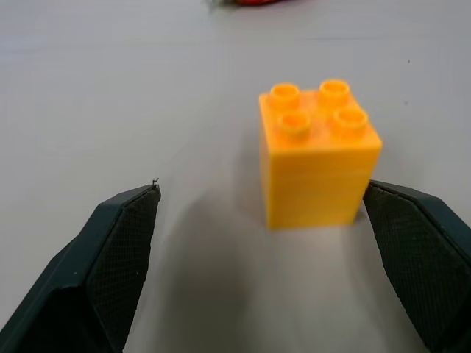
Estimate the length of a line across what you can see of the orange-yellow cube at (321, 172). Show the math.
Real size ~ 4.7 cm
Endpoints: (316, 91), (325, 225)
Apparent size = sqrt((325 - 316)**2 + (225 - 91)**2) = 134 px
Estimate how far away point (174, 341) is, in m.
0.08
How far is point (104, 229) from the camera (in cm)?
6.5
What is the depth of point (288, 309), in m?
0.09
